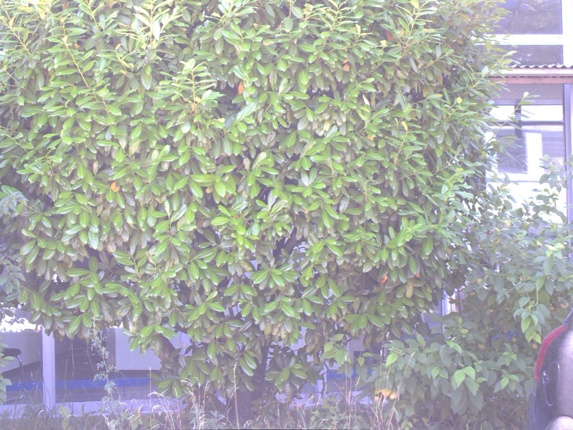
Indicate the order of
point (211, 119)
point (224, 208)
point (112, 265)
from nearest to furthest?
point (211, 119)
point (224, 208)
point (112, 265)

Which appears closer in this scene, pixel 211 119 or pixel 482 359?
pixel 211 119

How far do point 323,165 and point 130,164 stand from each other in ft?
3.45

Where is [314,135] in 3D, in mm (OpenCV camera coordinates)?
(154, -433, 6761)

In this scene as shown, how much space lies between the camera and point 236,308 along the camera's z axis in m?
7.04

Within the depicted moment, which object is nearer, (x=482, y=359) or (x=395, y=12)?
(x=395, y=12)

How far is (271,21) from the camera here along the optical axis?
22.2 ft

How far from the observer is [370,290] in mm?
7487

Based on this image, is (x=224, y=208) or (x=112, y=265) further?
(x=112, y=265)

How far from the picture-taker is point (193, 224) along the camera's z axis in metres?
6.60

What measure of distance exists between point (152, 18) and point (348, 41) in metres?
1.08

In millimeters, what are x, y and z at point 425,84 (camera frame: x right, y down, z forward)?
(805, -753, 7113)

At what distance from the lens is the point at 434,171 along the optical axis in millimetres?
7123

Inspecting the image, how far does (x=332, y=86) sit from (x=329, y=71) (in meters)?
0.08

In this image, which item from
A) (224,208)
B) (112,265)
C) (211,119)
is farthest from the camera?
(112,265)

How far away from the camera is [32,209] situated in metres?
6.30

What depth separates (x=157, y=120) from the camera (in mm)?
6513

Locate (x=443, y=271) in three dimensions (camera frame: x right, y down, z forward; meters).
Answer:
(0.90, 0.32, 7.09)

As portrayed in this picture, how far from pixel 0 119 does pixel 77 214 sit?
2.88 ft

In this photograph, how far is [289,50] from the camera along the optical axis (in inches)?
257

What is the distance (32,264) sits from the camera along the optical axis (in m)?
6.70

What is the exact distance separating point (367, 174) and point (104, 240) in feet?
4.86

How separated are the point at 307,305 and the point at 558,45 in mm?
5262
